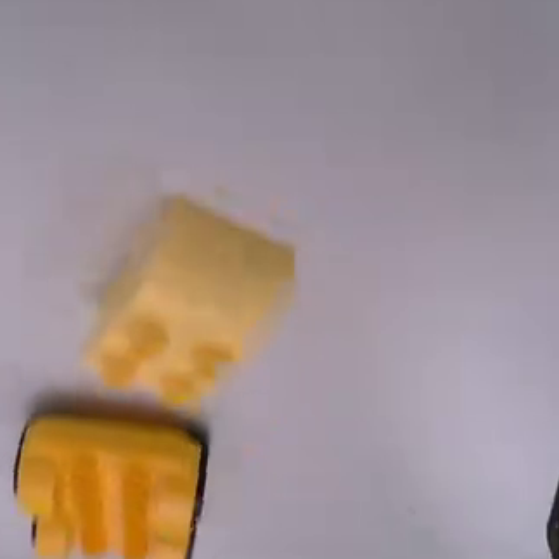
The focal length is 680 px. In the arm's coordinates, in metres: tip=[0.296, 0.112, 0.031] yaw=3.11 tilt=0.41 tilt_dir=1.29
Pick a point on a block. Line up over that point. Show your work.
Block: pixel (198, 295)
Where the gripper would land: (254, 184)
Error right in the image ~ -0.009 m
Error up in the image ~ -0.017 m
Image right, in the arm's axes = (cos(yaw), sin(yaw)) = (cos(3.11), sin(3.11)) = (-1.000, 0.032)
Image up, in the arm's axes = (-sin(yaw), cos(yaw)) = (-0.032, -1.000)
Move = error right * image right + error up * image up = -0.009 * (-1.000, 0.032) + (-0.017) * (-0.032, -1.000) = (0.010, 0.017) m
Goal = tip + move = (0.296, 0.112) + (0.010, 0.017) = (0.306, 0.129) m
Distance to move = sqrt(0.010**2 + 0.017**2) = 0.01972 m
Lined up to begin with (within 0.02 m)? 0.01972 < 0.02, so yes
